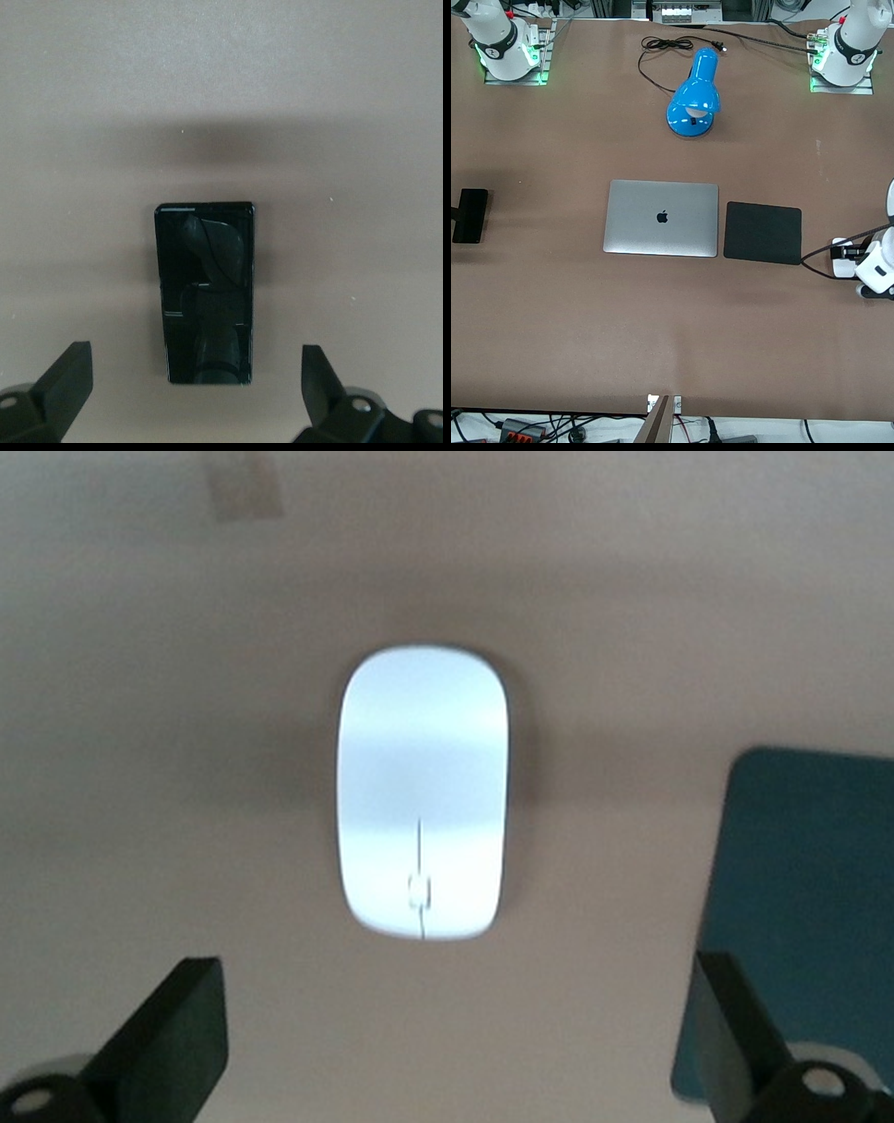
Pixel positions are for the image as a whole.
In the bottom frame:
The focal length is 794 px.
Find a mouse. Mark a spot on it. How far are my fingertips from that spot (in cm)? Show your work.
Where the fingertips would meet: at (463, 968), depth ≈ 16.4 cm
Mouse: at (425, 791), depth ≈ 27.4 cm
Forward = object depth - fingertip depth = 27.4 - 16.4 = 11.0 cm
Right of the fingertips ≈ -2.0 cm
Down from the fingertips ≈ -2.0 cm
Straight-line distance = sqrt(forward^2 + right^2 + down^2) = sqrt(11.0^2 + (-2.0)^2 + (-2.0)^2) = 11.4 cm
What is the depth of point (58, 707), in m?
0.286
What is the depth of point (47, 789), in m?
0.295
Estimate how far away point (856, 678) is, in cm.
27.5
